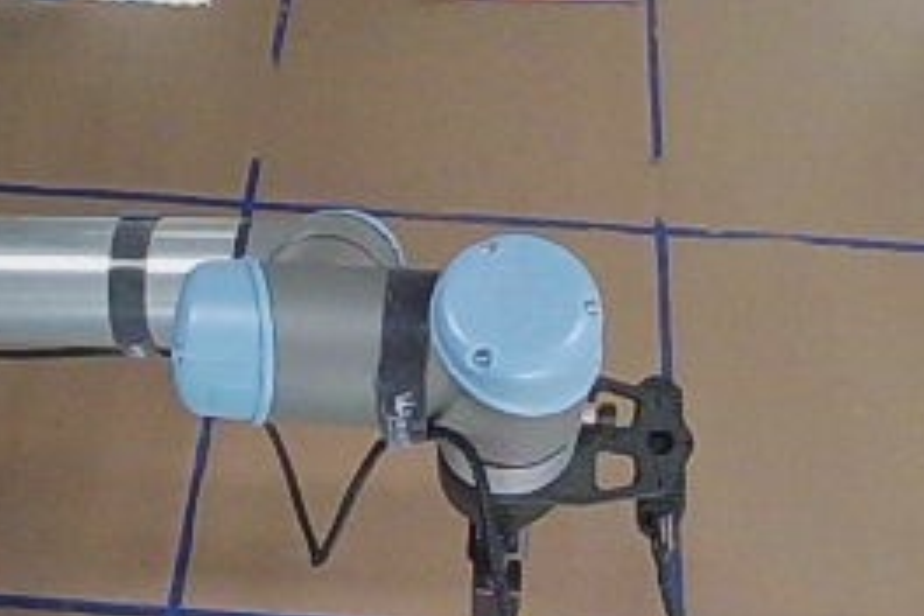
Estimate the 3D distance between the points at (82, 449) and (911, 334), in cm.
74.2
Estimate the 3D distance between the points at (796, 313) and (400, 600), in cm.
45.1
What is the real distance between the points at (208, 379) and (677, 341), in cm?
66.9
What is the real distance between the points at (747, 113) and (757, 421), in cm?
35.5
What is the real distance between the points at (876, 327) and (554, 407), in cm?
69.9
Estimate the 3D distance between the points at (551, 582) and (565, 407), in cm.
49.6
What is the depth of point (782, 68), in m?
1.355
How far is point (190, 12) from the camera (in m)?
1.399
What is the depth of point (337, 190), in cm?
126.7
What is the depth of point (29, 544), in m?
1.054
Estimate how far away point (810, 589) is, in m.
1.031
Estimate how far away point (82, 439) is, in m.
1.104
